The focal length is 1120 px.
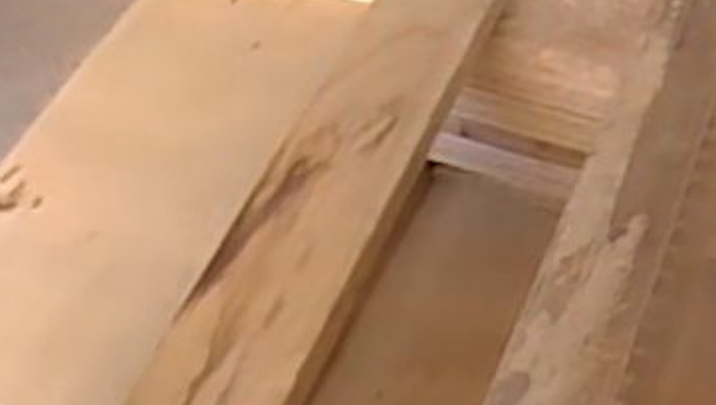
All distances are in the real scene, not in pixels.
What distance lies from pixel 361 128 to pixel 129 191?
0.221m

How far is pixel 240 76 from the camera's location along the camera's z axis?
64.3cm

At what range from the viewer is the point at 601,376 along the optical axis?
0.349 meters

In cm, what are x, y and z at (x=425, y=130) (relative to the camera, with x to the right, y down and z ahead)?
(2.5, -2.7, 42.0)

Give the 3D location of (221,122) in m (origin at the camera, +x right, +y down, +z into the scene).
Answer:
(-0.075, -0.045, 0.630)

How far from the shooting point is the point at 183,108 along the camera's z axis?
635mm

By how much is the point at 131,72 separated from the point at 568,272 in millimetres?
355

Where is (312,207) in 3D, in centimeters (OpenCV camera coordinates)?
(-1.6, 0.2, 40.4)

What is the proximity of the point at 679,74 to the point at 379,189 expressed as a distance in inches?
4.80

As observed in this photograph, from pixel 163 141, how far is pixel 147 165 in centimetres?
1.7

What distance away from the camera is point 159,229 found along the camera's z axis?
58.7 cm

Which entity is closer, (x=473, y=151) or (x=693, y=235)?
(x=693, y=235)

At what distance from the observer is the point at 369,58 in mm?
447

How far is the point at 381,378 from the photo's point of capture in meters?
0.511

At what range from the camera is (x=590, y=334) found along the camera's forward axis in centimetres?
35.7

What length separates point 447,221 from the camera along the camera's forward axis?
55.6 cm

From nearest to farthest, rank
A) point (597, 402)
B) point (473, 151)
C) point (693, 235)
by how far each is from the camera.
point (597, 402) → point (693, 235) → point (473, 151)

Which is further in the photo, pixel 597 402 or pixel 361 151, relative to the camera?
pixel 361 151

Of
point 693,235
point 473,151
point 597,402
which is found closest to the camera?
point 597,402

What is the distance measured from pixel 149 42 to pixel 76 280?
0.166m

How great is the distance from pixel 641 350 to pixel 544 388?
34 mm

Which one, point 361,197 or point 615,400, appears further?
point 361,197

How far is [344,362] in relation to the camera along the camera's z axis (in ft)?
1.689
